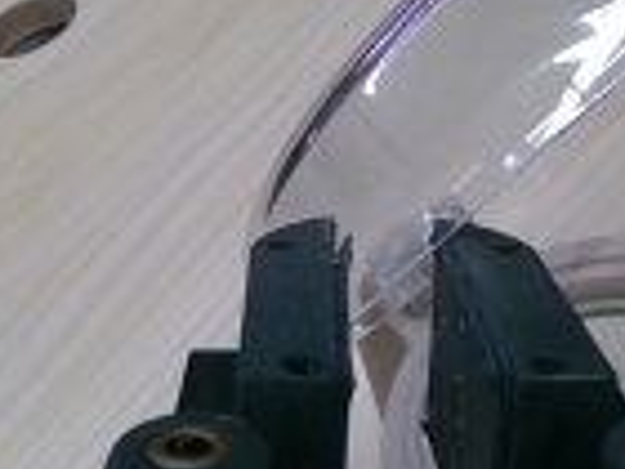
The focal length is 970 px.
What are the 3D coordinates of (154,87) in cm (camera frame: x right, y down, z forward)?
(-6.6, -6.1, 41.0)

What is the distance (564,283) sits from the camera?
0.569 feet

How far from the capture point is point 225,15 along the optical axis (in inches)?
17.05

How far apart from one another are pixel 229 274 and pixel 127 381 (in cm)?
4.9

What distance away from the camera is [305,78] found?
1.268ft

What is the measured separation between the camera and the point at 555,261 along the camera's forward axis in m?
0.175

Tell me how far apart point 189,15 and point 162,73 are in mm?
40

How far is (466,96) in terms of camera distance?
10.7 centimetres

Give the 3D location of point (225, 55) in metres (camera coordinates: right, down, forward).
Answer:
(-0.036, -0.074, 0.412)

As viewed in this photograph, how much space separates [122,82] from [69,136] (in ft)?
0.114

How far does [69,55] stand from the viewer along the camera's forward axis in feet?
1.454

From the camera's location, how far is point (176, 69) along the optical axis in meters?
0.414

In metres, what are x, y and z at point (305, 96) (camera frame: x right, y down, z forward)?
(-0.002, -0.053, 0.379)

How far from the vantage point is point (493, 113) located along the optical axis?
4.19 inches

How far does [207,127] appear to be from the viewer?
382mm

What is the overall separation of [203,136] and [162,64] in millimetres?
57
